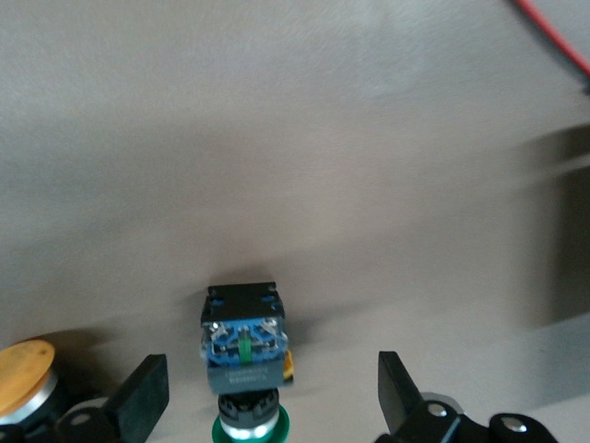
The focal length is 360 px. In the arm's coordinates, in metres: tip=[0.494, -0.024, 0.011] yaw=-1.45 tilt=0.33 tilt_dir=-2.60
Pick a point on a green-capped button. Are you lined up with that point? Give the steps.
Green-capped button: at (243, 360)
Spot straight below the gripper: (275, 360)
Error right in the picture ≈ -0.014 m
Error up in the picture ≈ 0.007 m
Picture right, in the arm's axes = (cos(yaw), sin(yaw)) = (cos(-1.45), sin(-1.45)) = (0.121, -0.993)
Picture up, in the arm's axes = (-sin(yaw), cos(yaw)) = (0.993, 0.121)
Move = error right * picture right + error up * picture up = -0.014 * (0.121, -0.993) + 0.007 * (0.993, 0.121) = (0.005, 0.015) m
Target = tip + move = (0.494, -0.024) + (0.005, 0.015) = (0.499, -0.009) m
Distance to move = sqrt(0.005^2 + 0.015^2) = 0.016 m
Lined up (within 0.02 m)? 0.016 < 0.02, so yes
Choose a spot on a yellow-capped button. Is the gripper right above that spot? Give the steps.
Yellow-capped button: at (26, 377)
Spot straight below the gripper: (275, 360)
Error right in the picture ≈ -0.102 m
Error up in the picture ≈ 0.010 m, ignoring height (the point only appears below the landing spot because of the viewpoint)
Picture right, in the arm's axes = (cos(yaw), sin(yaw)) = (cos(-1.45), sin(-1.45)) = (0.121, -0.993)
Picture up, in the arm's axes = (-sin(yaw), cos(yaw)) = (0.993, 0.121)
Move = error right * picture right + error up * picture up = -0.102 * (0.121, -0.993) + 0.010 * (0.993, 0.121) = (-0.002, 0.102) m
Target = tip + move = (0.494, -0.024) + (-0.002, 0.102) = (0.492, 0.078) m
Distance to move = sqrt((-0.002)^2 + 0.102^2) = 0.102 m
Lined up (within 0.02 m)? 0.102 >= 0.02, so no
